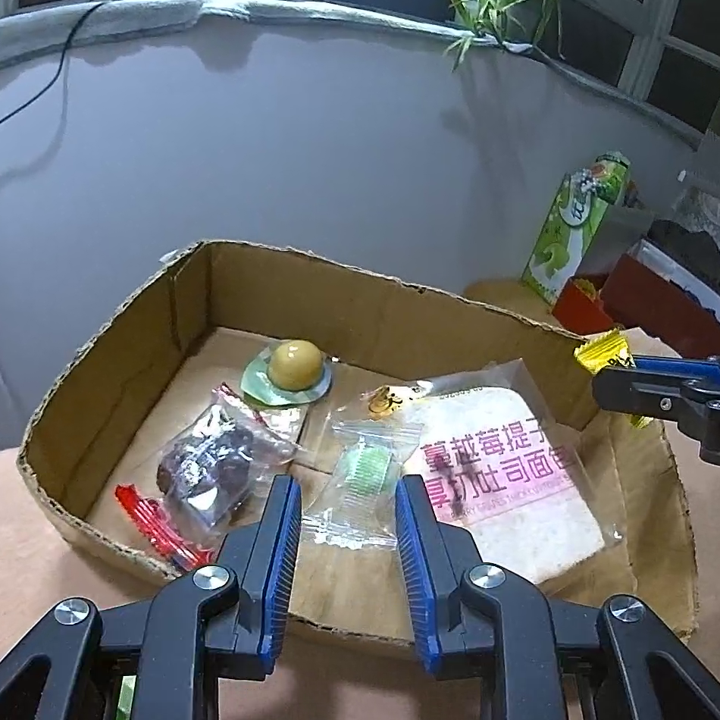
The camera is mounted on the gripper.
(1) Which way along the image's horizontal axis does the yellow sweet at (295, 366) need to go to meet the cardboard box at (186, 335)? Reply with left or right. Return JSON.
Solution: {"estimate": "left"}
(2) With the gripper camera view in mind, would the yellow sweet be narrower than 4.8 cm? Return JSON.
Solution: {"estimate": true}
